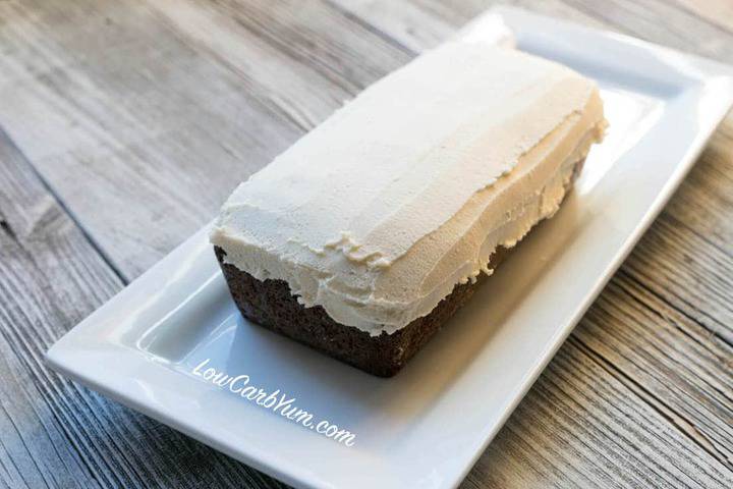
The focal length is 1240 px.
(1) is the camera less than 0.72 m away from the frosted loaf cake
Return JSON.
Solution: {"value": true}
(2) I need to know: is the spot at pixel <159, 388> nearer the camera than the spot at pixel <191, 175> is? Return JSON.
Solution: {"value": true}
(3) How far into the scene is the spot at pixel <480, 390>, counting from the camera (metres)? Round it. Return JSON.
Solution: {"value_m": 0.54}
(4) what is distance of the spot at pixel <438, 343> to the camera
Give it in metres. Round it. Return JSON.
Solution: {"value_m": 0.58}
